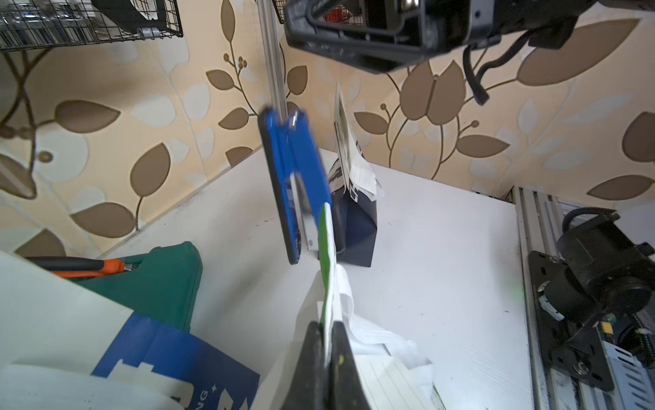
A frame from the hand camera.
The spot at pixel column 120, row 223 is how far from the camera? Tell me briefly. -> That's 47.6 cm.
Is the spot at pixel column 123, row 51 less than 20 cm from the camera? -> no
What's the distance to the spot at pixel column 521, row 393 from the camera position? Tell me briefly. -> 28.9 cm.
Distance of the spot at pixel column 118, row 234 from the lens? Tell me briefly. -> 47.8 cm from the camera.
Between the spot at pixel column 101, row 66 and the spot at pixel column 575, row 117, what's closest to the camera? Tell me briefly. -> The spot at pixel column 101, row 66, by the look of it.
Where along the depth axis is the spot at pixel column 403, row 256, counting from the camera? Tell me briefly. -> Roughly 44.0 cm from the viewpoint.
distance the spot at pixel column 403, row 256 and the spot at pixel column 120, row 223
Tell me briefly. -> I get 58.3 cm.
